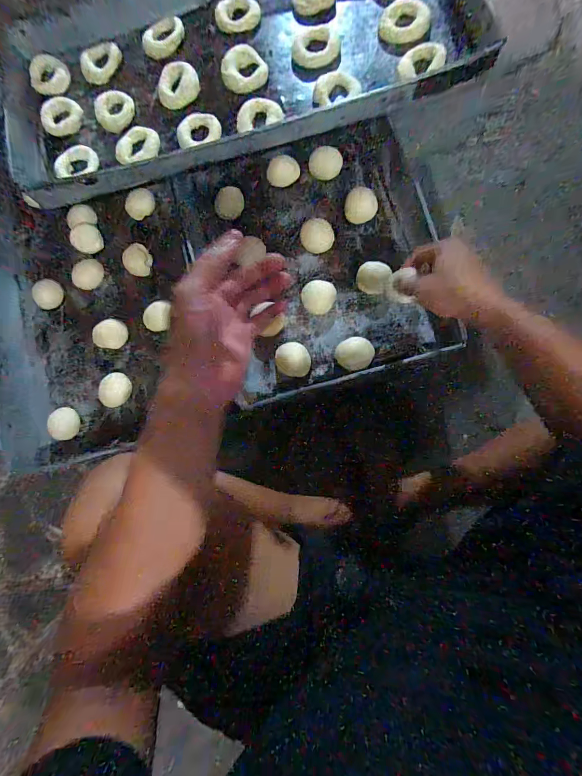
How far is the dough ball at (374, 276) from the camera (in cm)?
63.0
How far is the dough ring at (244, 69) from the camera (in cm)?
65.0
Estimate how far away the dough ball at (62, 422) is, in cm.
65.9
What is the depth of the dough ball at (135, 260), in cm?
69.2
